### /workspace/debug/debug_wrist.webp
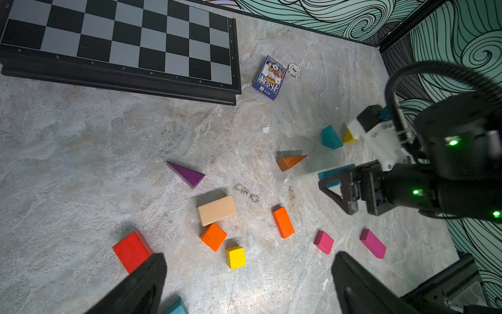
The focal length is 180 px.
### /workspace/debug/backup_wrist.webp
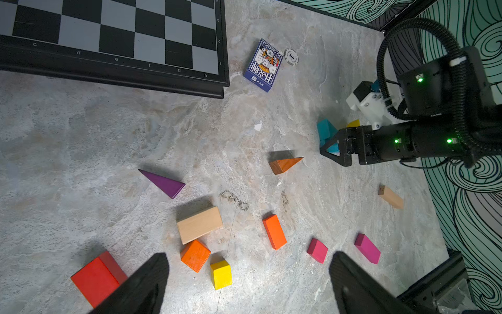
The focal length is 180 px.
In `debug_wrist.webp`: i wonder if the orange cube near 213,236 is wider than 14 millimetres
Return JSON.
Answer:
{"value": true}
